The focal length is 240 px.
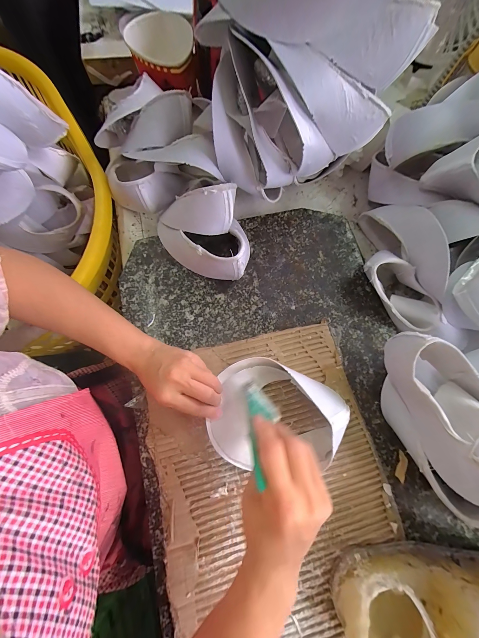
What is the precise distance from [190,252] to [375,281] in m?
0.258

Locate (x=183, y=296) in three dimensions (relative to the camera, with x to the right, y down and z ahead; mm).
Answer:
(-83, -34, 352)

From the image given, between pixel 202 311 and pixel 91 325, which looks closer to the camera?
pixel 91 325

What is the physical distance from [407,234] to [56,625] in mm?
512

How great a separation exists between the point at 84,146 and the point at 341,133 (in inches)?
15.59

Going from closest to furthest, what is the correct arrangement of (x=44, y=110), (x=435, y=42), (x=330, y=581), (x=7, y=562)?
1. (x=7, y=562)
2. (x=330, y=581)
3. (x=44, y=110)
4. (x=435, y=42)

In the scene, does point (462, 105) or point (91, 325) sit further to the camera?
point (462, 105)

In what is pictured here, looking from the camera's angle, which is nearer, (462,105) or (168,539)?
(168,539)

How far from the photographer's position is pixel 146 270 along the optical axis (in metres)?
0.360

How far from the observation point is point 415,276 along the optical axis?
332 millimetres

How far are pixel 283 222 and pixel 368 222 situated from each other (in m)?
0.144

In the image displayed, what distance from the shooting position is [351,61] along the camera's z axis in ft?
0.822

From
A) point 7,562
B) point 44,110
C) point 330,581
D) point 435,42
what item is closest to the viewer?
point 7,562

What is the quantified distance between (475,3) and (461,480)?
0.766 meters

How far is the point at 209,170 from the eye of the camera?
315 millimetres

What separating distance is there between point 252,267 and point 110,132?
12.85 inches

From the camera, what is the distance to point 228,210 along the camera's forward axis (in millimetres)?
312

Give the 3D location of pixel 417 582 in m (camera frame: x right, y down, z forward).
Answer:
(0.176, 0.260, 0.234)

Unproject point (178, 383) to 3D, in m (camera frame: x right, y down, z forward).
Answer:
(-0.065, 0.069, 0.253)

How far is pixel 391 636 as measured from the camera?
0.755 feet

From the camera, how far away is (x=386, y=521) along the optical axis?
279 millimetres

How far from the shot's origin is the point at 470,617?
20.1cm

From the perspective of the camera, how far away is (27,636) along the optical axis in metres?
0.135
